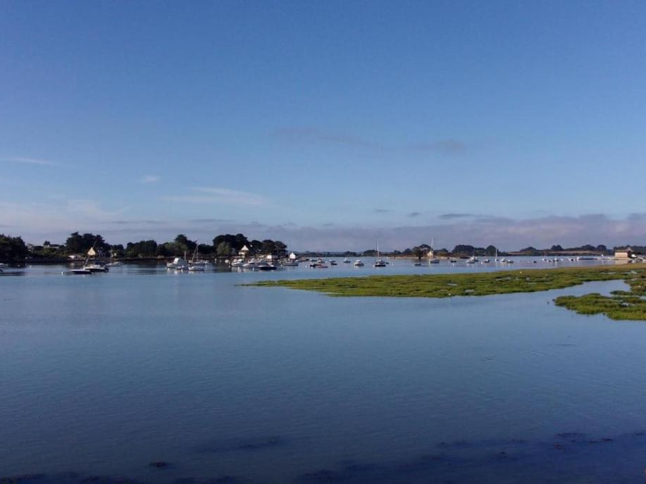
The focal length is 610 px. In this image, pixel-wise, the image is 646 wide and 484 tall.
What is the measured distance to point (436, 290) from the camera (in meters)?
64.4

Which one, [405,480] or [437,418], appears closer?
[405,480]

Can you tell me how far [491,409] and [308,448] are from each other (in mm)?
6221

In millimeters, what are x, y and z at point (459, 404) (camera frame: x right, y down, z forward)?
(4111, 4927, 18379)

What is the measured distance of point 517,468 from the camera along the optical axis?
13183 millimetres

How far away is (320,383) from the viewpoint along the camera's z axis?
21.2m

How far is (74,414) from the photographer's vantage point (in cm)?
1761

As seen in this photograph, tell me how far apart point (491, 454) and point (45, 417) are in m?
12.2

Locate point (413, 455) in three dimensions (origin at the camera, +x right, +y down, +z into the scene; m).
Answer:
(2.08, 4.92, 14.03)

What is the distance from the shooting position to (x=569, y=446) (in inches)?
572

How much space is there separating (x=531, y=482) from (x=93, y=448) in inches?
392

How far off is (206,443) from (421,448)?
5188mm

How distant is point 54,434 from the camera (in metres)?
15.7

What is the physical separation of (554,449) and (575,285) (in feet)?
221

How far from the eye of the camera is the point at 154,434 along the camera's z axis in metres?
15.7

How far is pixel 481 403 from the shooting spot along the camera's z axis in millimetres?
18546

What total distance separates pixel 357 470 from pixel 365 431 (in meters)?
2.76

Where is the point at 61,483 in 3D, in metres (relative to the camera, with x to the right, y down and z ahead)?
(-5.28, 4.88, 12.34)

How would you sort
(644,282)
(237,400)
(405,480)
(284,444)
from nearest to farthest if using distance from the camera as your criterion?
(405,480) → (284,444) → (237,400) → (644,282)

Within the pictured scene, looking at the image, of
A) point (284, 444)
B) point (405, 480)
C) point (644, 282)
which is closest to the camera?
point (405, 480)

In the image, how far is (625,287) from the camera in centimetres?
6959

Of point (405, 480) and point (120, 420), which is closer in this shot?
point (405, 480)

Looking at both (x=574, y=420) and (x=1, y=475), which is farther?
(x=574, y=420)
